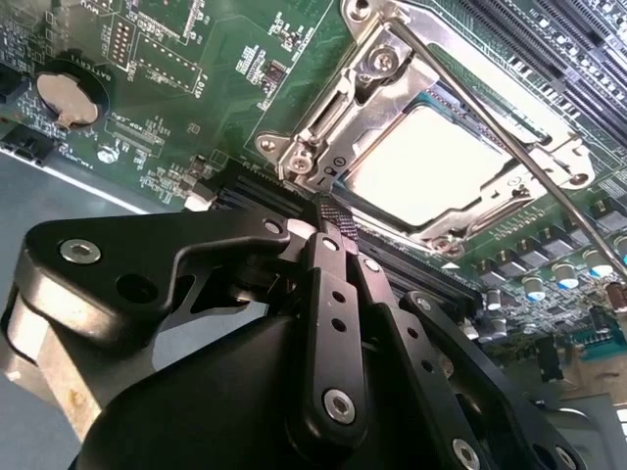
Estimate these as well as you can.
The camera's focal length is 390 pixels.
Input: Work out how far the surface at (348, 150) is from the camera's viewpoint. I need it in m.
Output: Its depth is about 0.129 meters.
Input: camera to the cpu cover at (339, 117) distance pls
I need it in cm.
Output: Close to 12.2 centimeters.
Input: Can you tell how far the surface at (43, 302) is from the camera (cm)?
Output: Looks like 6.5 centimeters.
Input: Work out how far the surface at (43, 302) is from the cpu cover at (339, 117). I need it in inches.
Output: Just about 3.6 inches.
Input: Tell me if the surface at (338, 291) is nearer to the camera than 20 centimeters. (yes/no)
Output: Yes.
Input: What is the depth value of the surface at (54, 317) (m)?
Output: Roughly 0.066 meters.
